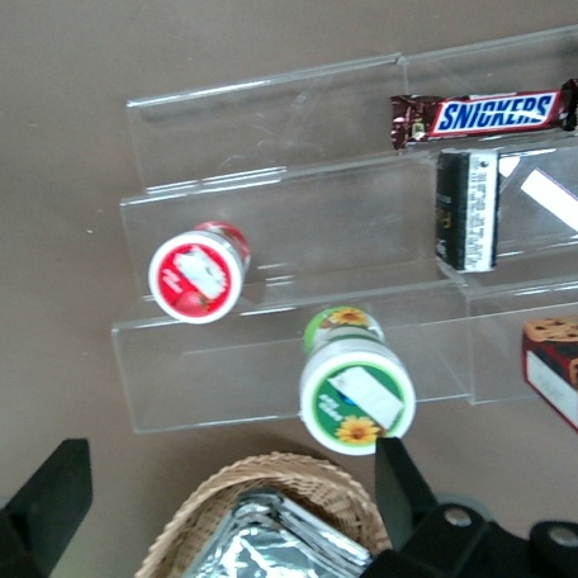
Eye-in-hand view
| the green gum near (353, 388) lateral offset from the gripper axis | Right 5 centimetres. |
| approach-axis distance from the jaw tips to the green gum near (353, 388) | 8 centimetres. |
